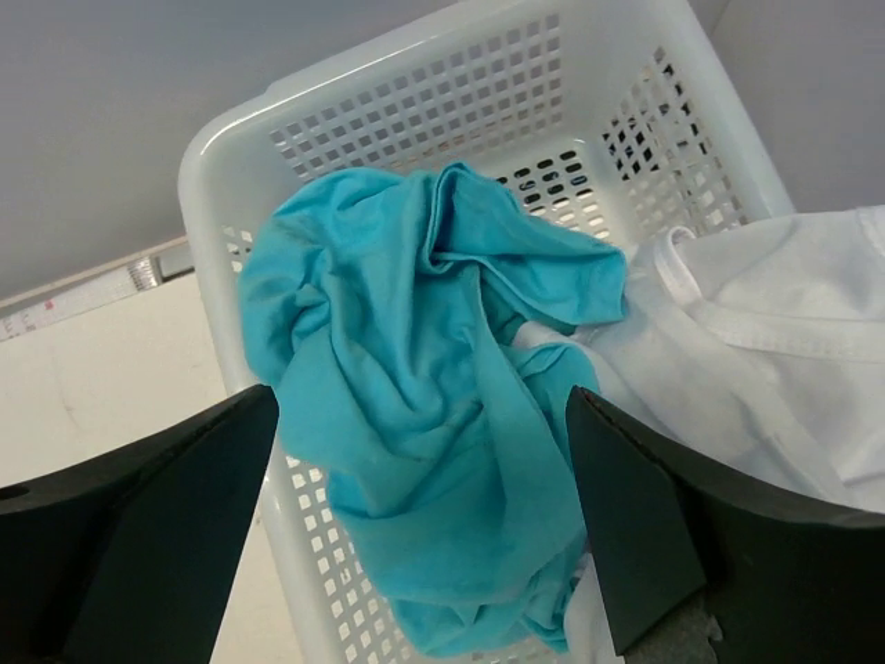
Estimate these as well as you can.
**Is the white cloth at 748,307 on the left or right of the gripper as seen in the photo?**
right

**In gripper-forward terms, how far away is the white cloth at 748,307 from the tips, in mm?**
about 79 millimeters

